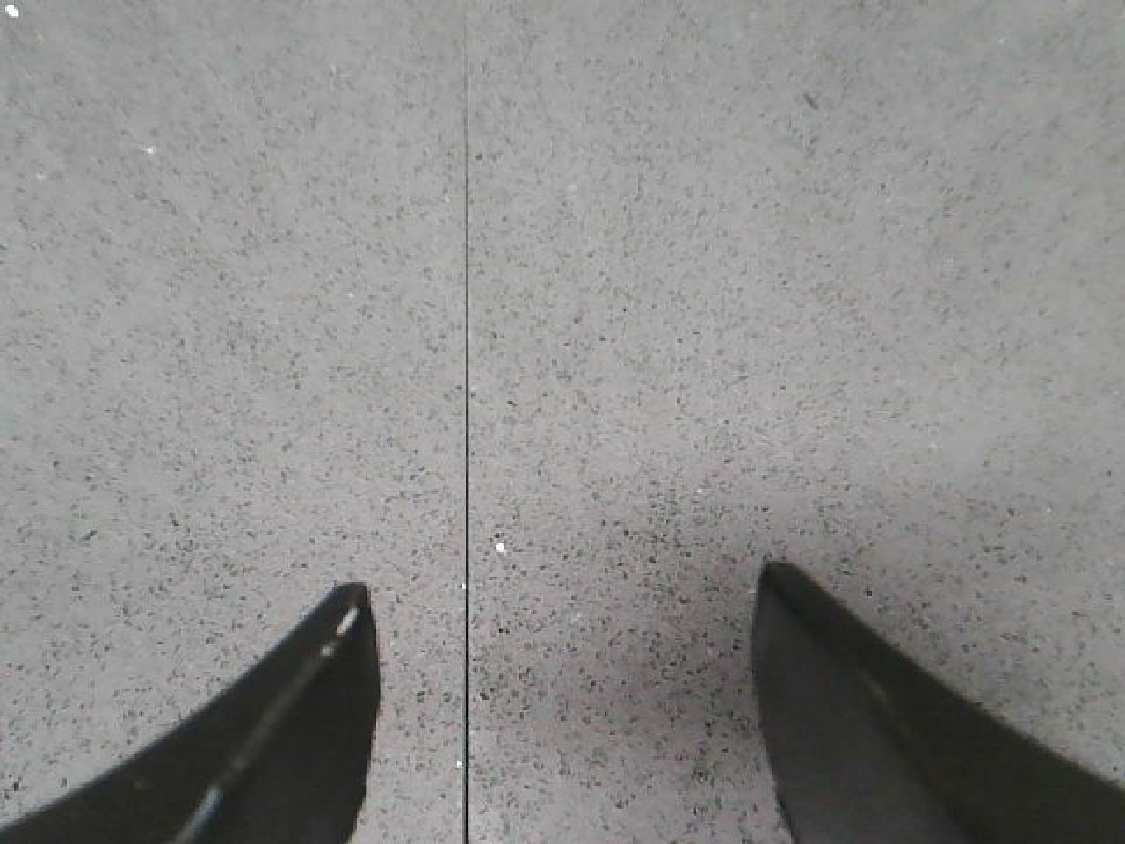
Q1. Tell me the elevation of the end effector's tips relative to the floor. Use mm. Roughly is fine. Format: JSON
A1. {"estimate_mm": 221}

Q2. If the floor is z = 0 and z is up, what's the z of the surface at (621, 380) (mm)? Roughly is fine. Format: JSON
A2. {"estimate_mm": 0}

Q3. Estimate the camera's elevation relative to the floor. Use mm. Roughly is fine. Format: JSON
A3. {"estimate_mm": 341}

